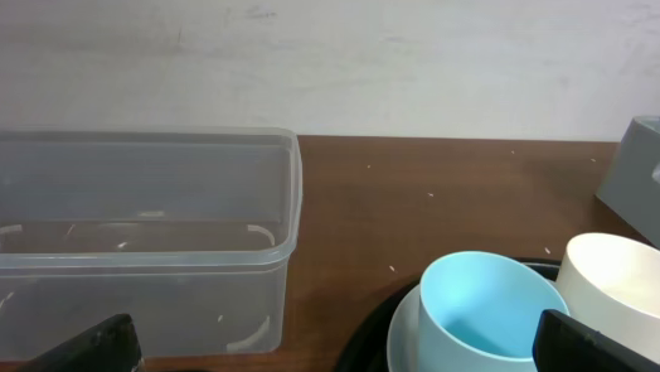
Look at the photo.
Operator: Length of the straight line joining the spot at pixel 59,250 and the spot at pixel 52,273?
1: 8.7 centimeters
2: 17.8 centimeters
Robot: 2
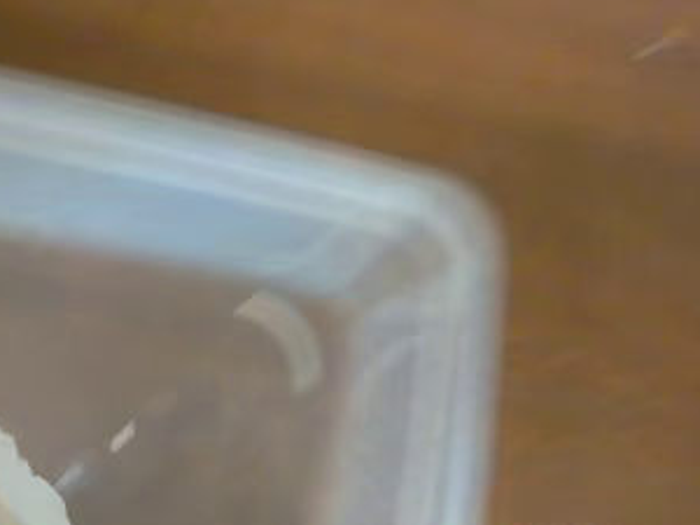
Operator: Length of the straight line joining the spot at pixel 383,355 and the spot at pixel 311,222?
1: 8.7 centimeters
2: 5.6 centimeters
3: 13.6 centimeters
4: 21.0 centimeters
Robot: 2
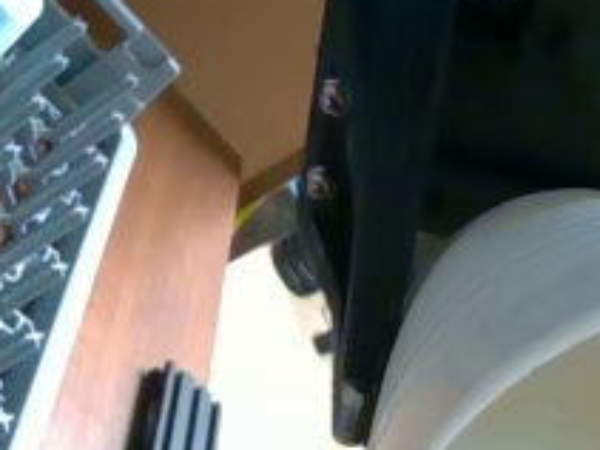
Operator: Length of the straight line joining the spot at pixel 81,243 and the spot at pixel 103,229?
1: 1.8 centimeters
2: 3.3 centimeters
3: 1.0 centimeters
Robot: 2
